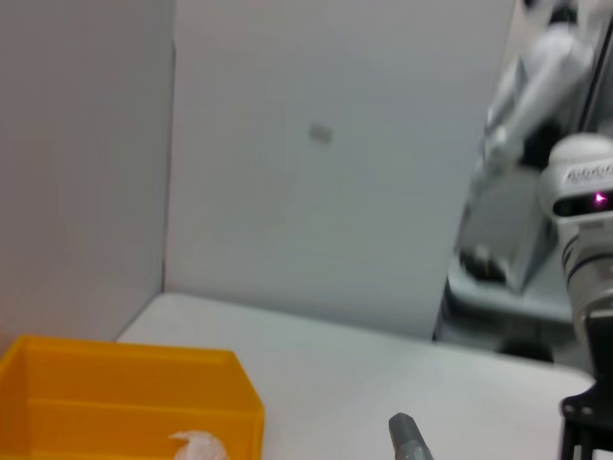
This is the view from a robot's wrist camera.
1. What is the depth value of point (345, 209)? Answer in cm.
78.1 centimeters
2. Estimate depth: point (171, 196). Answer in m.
0.799 meters
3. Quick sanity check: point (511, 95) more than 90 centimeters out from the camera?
yes
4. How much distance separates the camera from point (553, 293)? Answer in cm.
198.3 centimeters
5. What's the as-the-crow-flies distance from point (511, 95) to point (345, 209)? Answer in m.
1.261 meters
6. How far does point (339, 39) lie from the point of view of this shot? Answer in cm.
70.2 centimeters
